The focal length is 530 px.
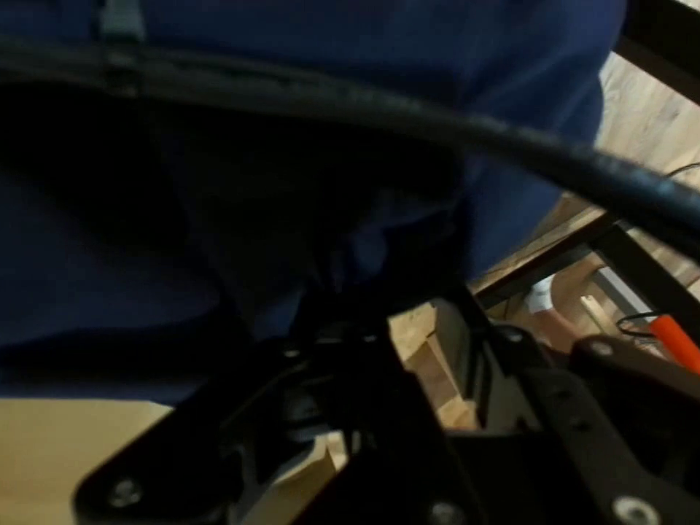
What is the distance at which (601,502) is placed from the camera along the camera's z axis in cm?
7.3

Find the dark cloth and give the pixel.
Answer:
(29, 292)

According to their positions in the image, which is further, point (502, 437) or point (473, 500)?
point (502, 437)

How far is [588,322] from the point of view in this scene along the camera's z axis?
1.855m

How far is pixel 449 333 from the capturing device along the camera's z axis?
16.4 centimetres

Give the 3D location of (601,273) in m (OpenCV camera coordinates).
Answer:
(0.768, 0.035, 1.695)

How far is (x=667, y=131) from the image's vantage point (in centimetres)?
138.0

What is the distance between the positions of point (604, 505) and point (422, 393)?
3.5 centimetres

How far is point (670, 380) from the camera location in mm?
114

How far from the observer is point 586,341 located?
0.128m

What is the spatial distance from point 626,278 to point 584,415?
4.676 ft

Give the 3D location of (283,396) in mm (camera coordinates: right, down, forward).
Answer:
(-14, 28, 110)

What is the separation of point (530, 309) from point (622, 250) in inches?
15.64

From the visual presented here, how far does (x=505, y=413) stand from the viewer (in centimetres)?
11.5

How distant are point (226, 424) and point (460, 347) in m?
0.077

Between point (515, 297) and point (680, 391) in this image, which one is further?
point (515, 297)

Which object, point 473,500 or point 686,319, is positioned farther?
point 686,319

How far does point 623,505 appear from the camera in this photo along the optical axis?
0.073 metres
